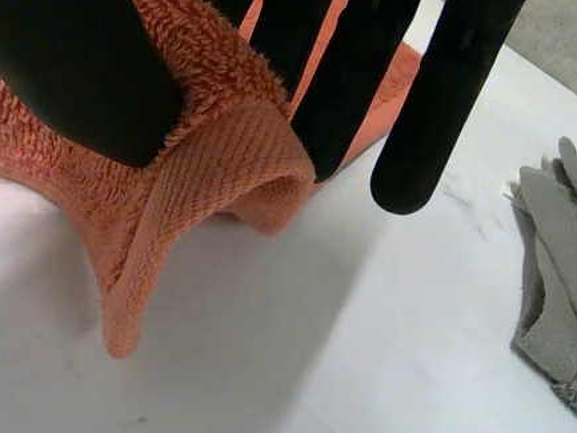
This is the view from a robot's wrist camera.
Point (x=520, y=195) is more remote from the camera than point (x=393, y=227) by 7.7 centimeters.
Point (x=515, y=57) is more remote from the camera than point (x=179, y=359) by 42.1 centimeters.
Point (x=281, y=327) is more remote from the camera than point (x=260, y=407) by 2.0 centimeters.
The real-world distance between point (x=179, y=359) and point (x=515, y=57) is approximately 53.3 centimeters.
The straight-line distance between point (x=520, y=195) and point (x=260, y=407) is 21.7 centimeters.
